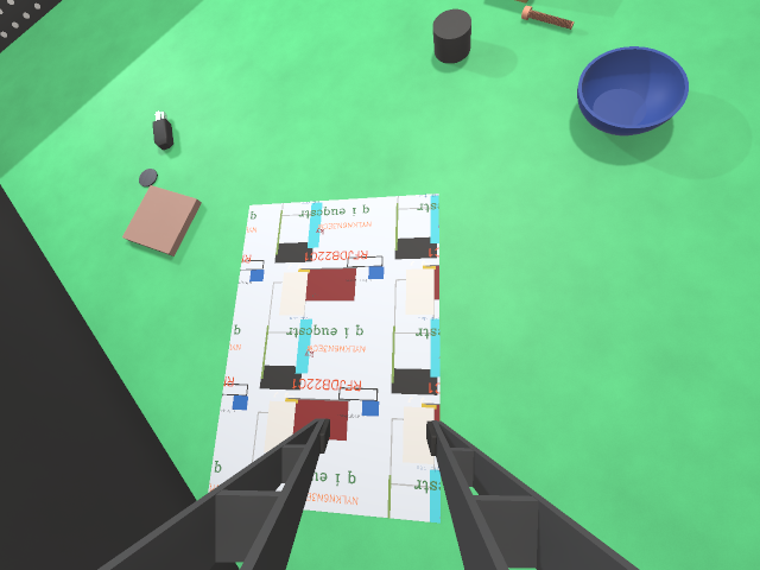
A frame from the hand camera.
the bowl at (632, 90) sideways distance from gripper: 0.249 metres right.
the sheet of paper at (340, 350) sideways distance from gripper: 0.038 metres left.
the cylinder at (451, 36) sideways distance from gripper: 0.076 metres right.
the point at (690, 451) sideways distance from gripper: 0.236 metres right.
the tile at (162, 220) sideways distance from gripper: 0.248 metres left.
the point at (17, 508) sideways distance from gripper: 0.217 metres left.
